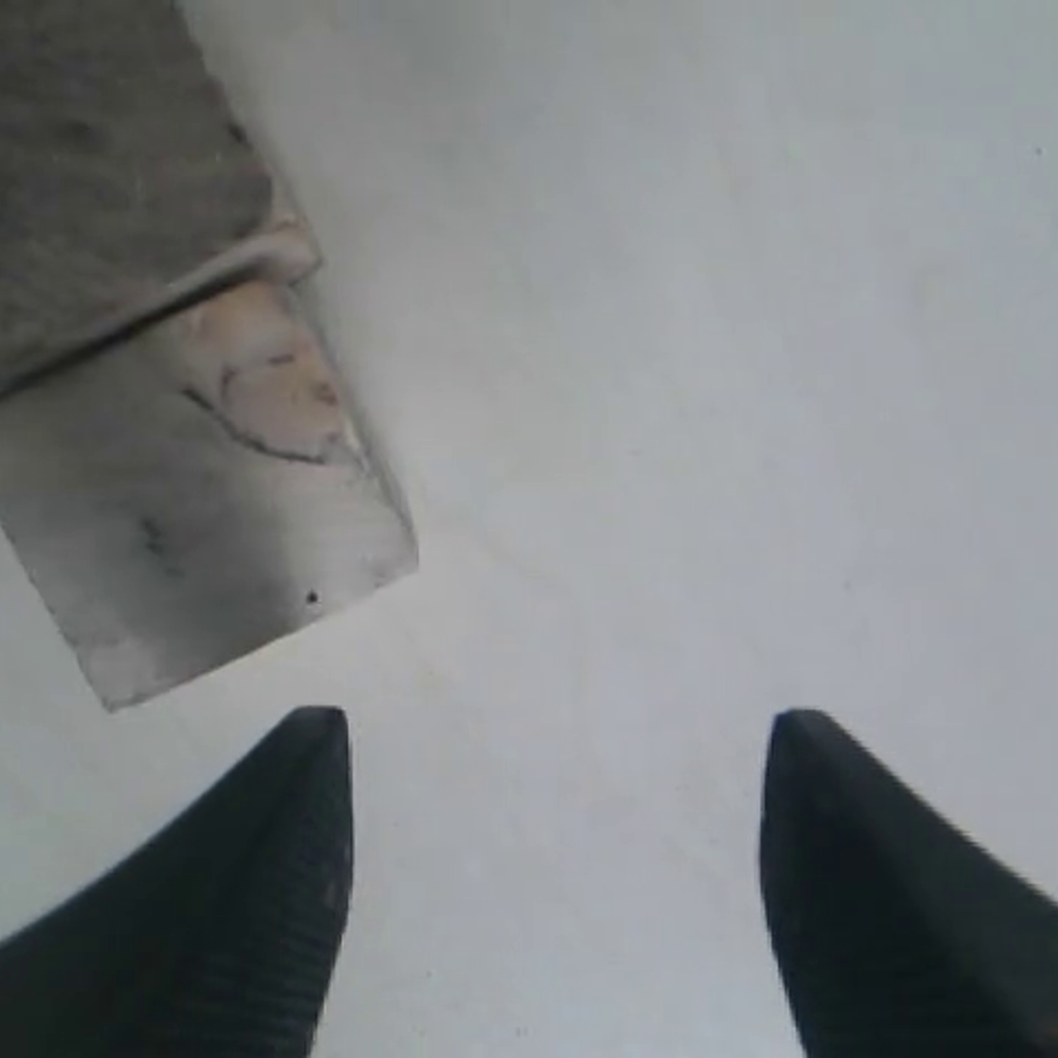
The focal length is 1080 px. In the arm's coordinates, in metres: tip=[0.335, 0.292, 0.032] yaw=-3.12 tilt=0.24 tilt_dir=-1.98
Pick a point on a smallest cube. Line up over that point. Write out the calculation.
Smallest cube: at (203, 497)
Where the gripper would land: (513, 653)
Offset right in the picture ≈ -0.039 m
Offset up in the picture ≈ 0.030 m
Picture right, in the arm's axes = (cos(yaw), sin(yaw)) = (cos(-3.12), sin(-3.12)) = (-1.000, -0.022)
Picture up, in the arm's axes = (-sin(yaw), cos(yaw)) = (0.022, -1.000)
Move = offset right × picture right + offset up × picture up = -0.039 × (-1.000, -0.022) + 0.030 × (0.022, -1.000) = (0.040, -0.029) m
Target = tip + move = (0.335, 0.292) + (0.040, -0.029) = (0.375, 0.263) m
Length of the move = √(0.040² + (-0.029)²) = 0.049 m
Lined up to begin with (within 0.02 m)? 0.049 ≥ 0.02, so no
